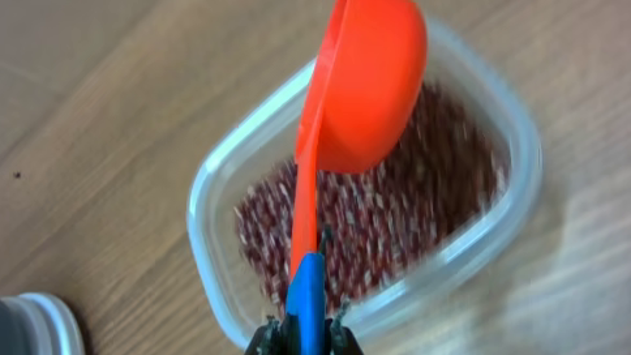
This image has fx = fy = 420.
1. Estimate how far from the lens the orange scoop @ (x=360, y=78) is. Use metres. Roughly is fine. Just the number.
0.12
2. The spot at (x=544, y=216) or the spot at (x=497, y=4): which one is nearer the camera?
spot at (x=544, y=216)
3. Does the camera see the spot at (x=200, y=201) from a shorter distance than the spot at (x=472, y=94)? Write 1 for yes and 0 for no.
0
